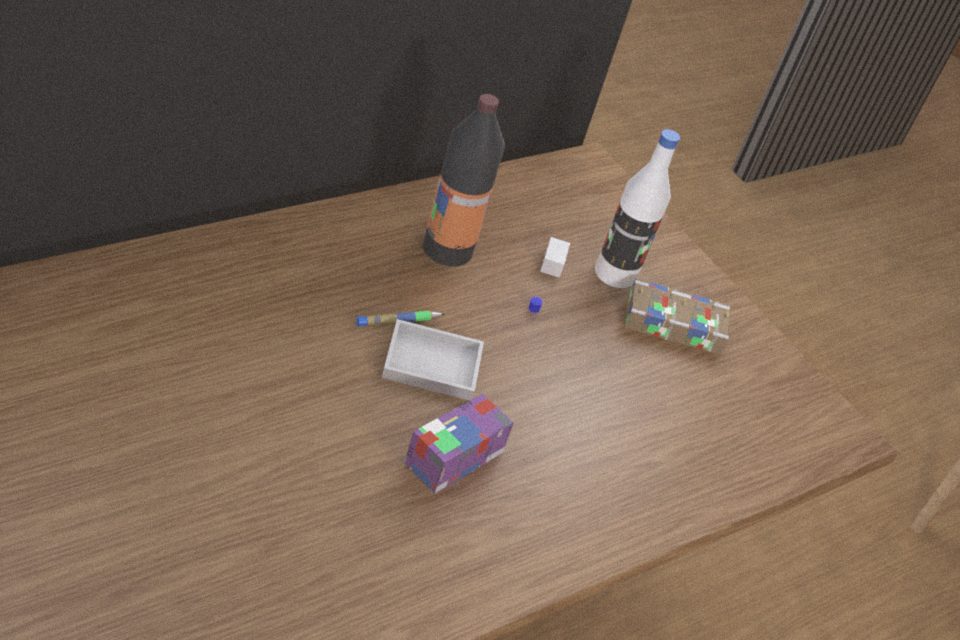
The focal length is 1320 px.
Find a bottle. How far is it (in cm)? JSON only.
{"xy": [465, 186], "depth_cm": 211.0}
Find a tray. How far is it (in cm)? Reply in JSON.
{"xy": [433, 360], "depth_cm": 205.0}
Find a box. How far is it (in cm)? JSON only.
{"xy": [458, 442], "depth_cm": 184.9}
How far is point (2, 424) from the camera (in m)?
1.78
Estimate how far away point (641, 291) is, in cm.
222.7
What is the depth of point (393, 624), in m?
1.69
